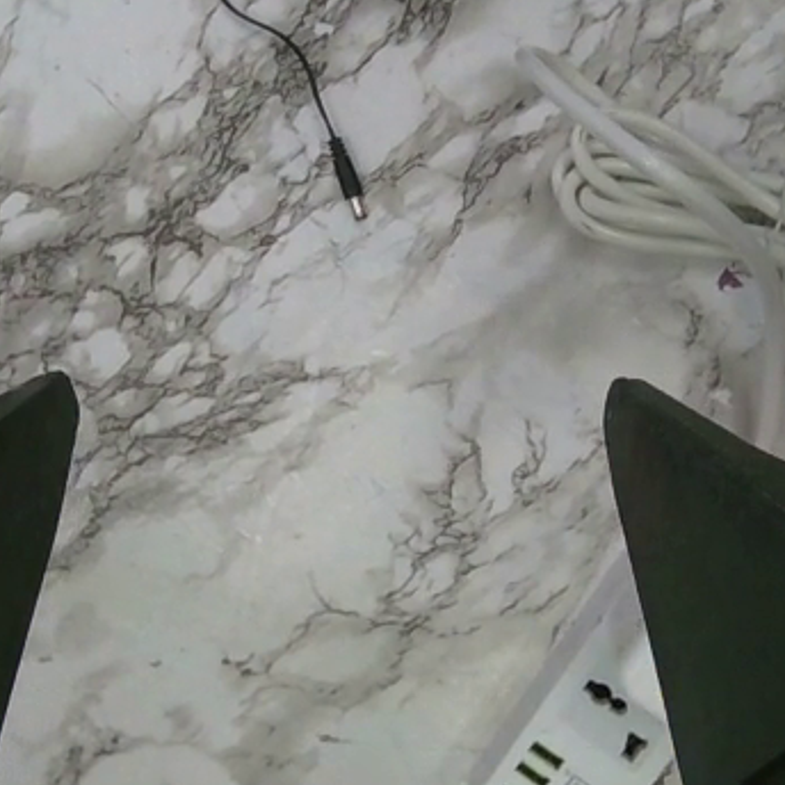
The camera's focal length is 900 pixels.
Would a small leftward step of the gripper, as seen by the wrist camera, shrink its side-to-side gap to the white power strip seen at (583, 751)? no
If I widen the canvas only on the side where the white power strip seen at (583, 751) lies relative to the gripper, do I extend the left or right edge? right
